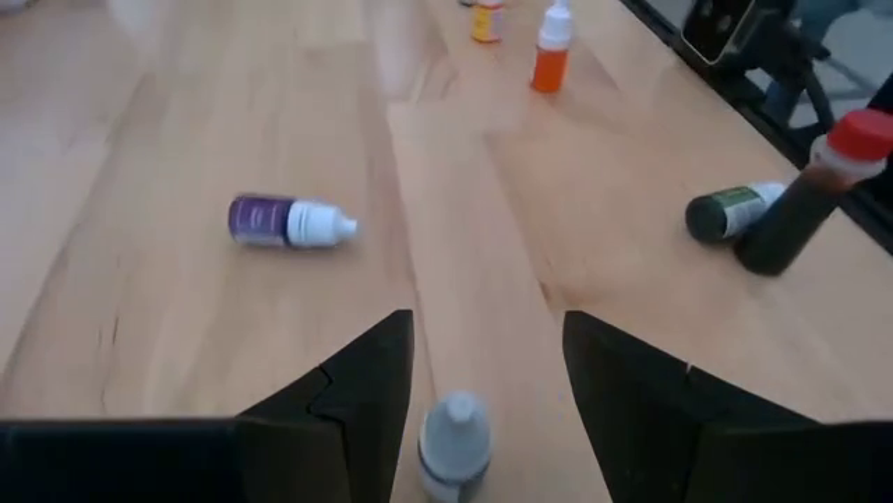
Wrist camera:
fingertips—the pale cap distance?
26 millimetres

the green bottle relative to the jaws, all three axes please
right by 104 millimetres; up by 10 millimetres; forward by 80 millimetres

